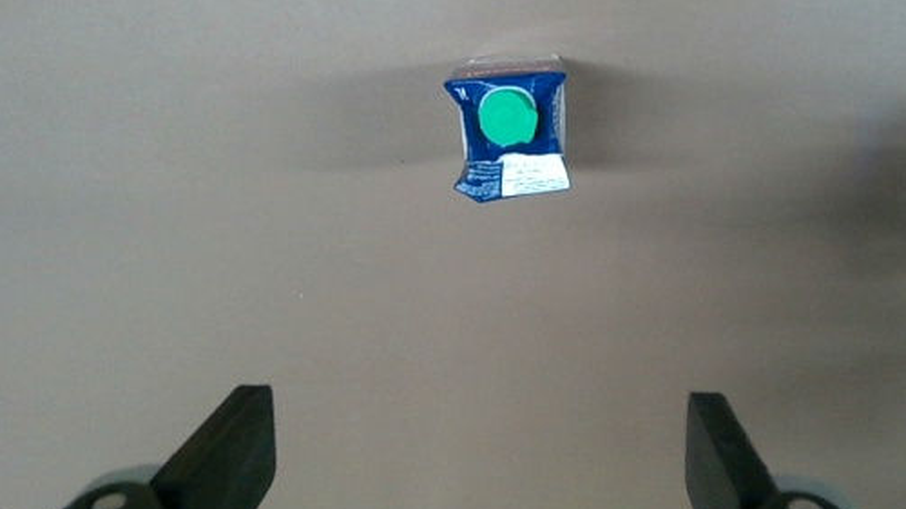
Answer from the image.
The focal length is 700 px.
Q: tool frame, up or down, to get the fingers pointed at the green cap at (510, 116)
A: To aim directly at the green cap at (510, 116), the end effector must shift, in its own frame, up.
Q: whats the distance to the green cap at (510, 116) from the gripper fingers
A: The gap between the jaw tips and the green cap at (510, 116) is about 247 millimetres.
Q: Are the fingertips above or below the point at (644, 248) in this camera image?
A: In the camera image, the fingertips are below the point at (644, 248).
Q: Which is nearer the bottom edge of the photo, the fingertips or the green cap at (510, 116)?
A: The fingertips are nearer the bottom of the photo than the green cap at (510, 116).
